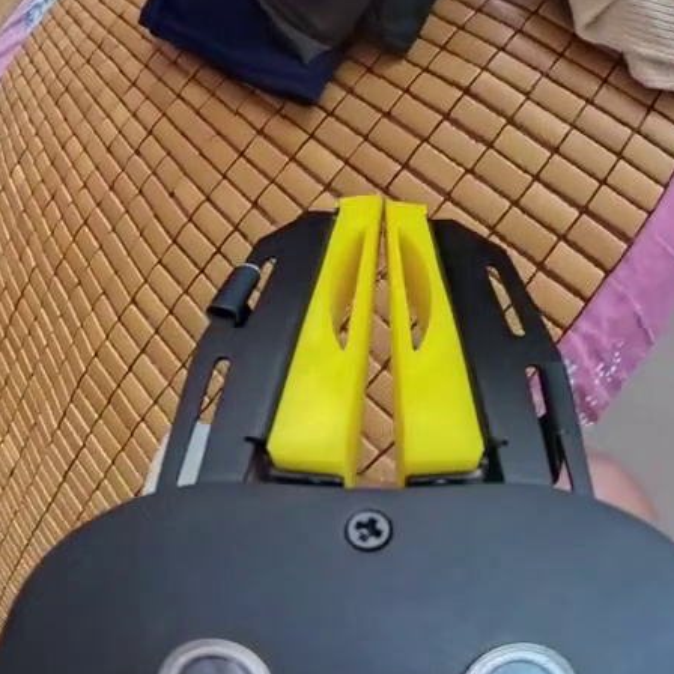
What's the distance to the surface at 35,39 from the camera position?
461 mm
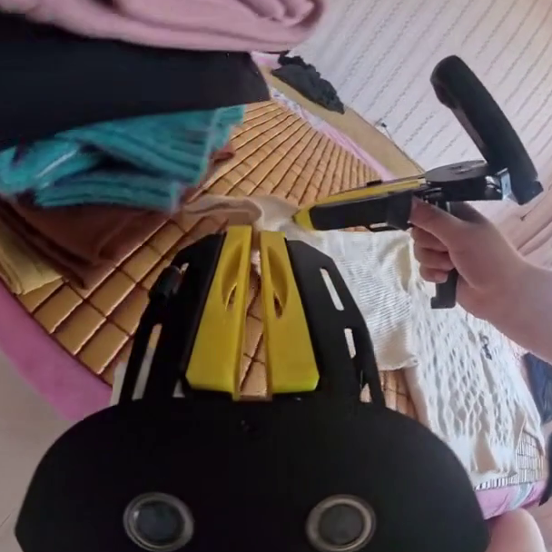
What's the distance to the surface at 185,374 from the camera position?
66 mm
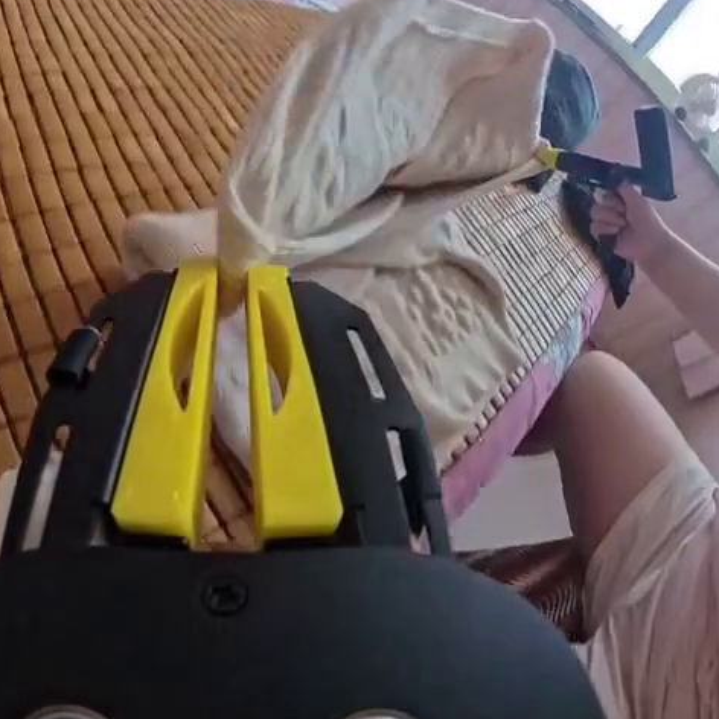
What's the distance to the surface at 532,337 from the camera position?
609 mm
